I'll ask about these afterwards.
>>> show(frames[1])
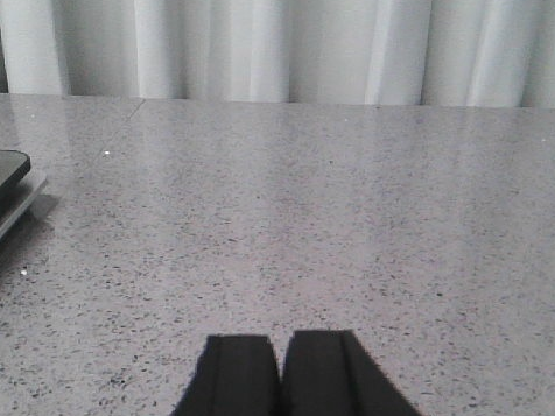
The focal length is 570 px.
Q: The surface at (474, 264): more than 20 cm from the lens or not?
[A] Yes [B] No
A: [A] Yes
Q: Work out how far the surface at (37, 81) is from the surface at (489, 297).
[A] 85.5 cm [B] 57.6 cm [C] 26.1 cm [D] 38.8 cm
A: [B] 57.6 cm
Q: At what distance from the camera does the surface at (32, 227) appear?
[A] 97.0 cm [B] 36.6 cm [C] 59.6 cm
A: [B] 36.6 cm
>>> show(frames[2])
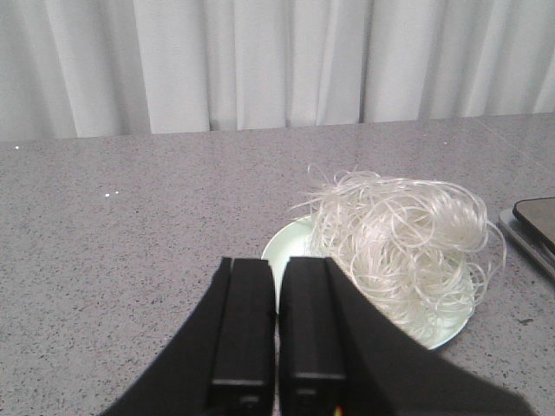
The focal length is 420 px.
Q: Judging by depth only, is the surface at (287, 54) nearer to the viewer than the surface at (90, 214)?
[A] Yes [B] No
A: [B] No
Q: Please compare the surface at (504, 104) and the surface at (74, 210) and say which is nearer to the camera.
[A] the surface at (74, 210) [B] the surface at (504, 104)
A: [A] the surface at (74, 210)
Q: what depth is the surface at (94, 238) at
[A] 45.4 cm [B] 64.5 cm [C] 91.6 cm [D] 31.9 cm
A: [A] 45.4 cm
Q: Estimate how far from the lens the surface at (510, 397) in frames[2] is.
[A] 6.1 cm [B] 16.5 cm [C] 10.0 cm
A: [A] 6.1 cm
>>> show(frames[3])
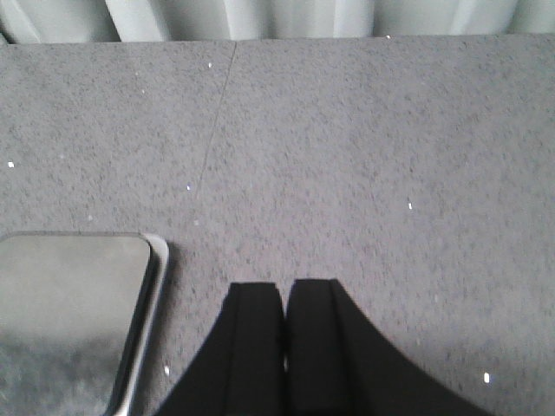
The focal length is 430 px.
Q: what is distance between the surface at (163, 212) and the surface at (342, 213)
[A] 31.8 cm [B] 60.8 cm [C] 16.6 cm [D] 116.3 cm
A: [C] 16.6 cm
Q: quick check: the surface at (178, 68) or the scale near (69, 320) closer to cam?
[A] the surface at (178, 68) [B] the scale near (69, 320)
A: [B] the scale near (69, 320)
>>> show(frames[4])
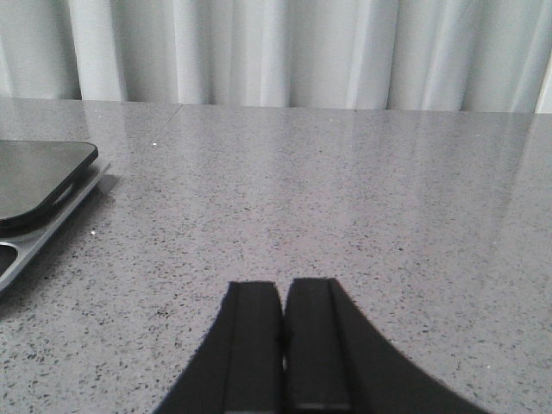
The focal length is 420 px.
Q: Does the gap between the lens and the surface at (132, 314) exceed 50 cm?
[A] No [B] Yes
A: [A] No
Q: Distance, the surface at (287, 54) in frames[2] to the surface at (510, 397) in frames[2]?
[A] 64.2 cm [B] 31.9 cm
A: [A] 64.2 cm
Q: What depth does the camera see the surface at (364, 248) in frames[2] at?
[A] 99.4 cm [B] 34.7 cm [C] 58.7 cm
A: [B] 34.7 cm
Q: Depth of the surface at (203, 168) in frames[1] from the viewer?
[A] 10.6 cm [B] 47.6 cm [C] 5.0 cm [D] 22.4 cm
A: [B] 47.6 cm
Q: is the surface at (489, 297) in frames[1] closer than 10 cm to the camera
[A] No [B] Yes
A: [A] No
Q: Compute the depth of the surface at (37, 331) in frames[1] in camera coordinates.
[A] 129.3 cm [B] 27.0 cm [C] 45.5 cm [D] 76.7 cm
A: [B] 27.0 cm
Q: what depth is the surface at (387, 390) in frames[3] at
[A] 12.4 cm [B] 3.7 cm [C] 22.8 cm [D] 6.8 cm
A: [D] 6.8 cm
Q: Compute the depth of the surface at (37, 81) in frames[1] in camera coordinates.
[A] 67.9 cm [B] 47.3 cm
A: [A] 67.9 cm
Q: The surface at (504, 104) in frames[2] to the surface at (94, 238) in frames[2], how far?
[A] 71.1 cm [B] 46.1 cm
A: [A] 71.1 cm
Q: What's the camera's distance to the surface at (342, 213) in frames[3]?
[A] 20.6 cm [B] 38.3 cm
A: [B] 38.3 cm
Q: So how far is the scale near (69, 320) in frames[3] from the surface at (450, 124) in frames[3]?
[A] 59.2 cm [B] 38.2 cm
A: [B] 38.2 cm
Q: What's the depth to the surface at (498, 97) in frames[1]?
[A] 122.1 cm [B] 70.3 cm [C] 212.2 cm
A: [B] 70.3 cm
